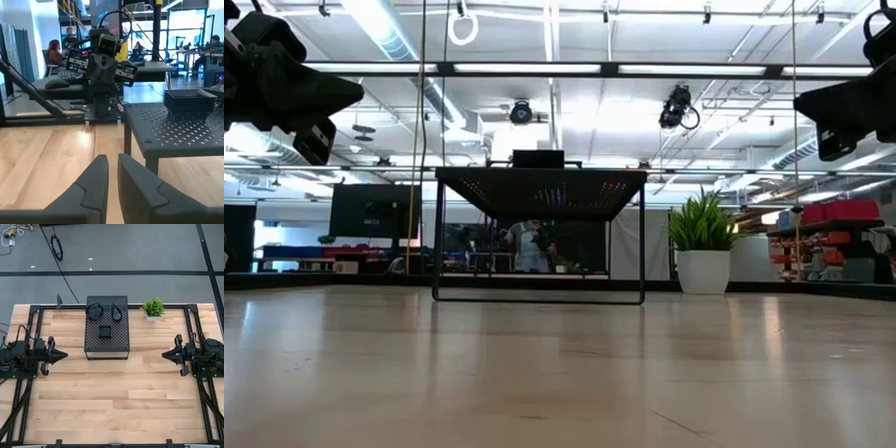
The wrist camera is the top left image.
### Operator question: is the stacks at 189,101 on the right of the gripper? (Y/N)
Y

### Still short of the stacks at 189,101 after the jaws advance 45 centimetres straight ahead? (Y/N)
N

